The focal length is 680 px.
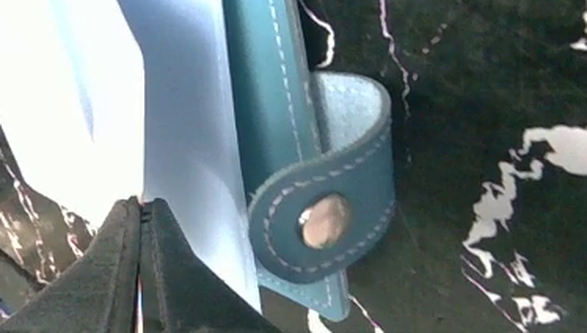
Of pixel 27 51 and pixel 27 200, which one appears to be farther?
pixel 27 200

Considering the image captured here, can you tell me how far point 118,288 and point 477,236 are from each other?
77 millimetres

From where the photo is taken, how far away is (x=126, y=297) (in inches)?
3.51

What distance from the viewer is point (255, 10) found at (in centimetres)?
13.3

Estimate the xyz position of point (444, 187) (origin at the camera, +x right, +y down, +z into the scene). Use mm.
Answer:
(28, 4, 140)

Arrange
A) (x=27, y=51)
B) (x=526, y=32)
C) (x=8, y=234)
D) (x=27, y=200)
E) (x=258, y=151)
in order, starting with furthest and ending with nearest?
(x=8, y=234) > (x=27, y=200) > (x=27, y=51) > (x=258, y=151) > (x=526, y=32)

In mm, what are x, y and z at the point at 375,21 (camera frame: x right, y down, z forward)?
(14, -26, 126)

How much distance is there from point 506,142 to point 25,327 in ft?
0.281

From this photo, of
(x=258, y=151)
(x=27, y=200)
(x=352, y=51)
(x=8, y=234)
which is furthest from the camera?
(x=8, y=234)

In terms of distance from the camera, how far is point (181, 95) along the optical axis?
156 millimetres

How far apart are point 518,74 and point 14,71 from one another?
0.150 m

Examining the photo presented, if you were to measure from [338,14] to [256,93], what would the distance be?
1.01 inches

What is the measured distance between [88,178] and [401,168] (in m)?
0.099

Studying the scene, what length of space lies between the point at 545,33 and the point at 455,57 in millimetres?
15

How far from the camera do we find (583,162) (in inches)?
4.68

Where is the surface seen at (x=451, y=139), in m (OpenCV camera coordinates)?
(0.028, -0.005, 0.132)

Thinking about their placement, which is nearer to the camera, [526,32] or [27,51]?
[526,32]

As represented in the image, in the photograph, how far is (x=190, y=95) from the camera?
154 millimetres

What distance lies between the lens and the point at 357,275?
17.4 cm

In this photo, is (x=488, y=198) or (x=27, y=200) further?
(x=27, y=200)

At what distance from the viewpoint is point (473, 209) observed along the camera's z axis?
139 mm

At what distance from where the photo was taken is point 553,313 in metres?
0.142

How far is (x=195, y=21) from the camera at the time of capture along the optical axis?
141 mm
